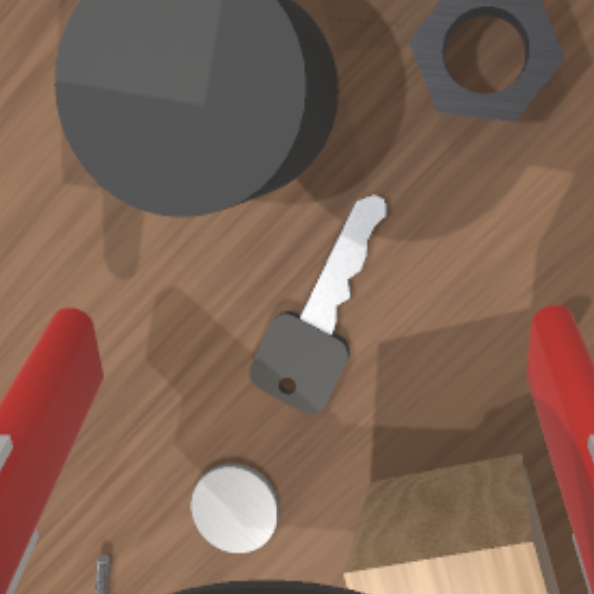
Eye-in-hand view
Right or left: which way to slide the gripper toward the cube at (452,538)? right
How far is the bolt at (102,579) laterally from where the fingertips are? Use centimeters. left by 5.1
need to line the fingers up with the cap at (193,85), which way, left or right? left
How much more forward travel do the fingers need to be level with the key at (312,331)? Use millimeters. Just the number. 11
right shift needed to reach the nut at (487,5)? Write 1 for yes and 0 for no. 1
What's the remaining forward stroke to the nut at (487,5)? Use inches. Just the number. 0.8
